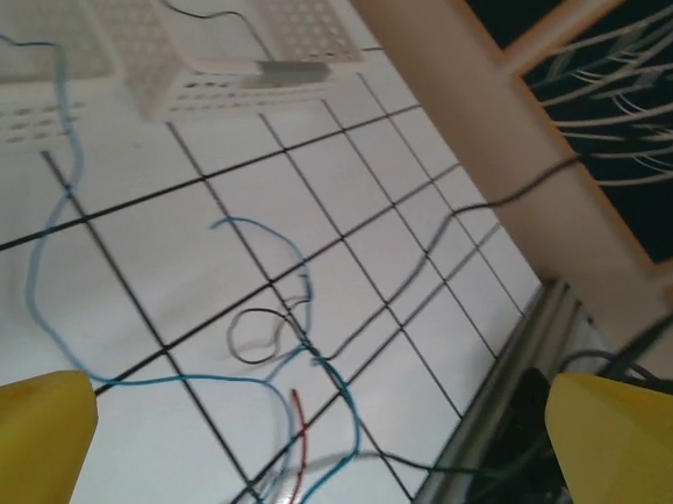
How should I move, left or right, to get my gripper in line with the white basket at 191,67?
left
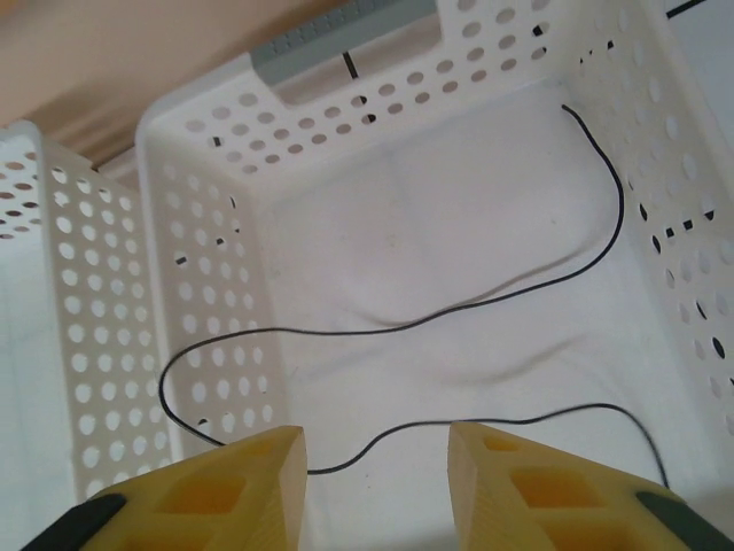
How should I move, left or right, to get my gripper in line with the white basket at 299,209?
left
